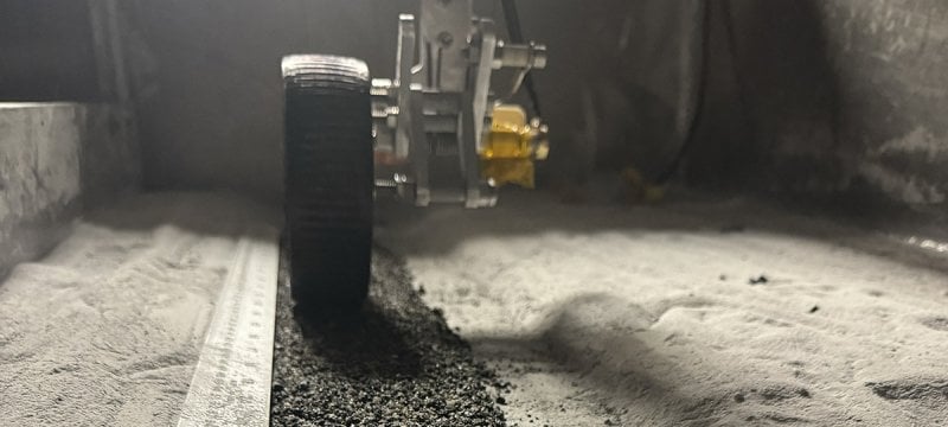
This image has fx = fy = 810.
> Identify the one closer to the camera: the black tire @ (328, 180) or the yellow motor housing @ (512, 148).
the black tire
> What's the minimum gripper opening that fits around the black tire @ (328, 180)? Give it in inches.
~2.0 inches
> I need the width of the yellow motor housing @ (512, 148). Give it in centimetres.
~4.6 centimetres
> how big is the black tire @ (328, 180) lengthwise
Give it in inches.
~5.8 inches
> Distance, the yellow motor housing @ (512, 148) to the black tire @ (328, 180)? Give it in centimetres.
~15.5 centimetres
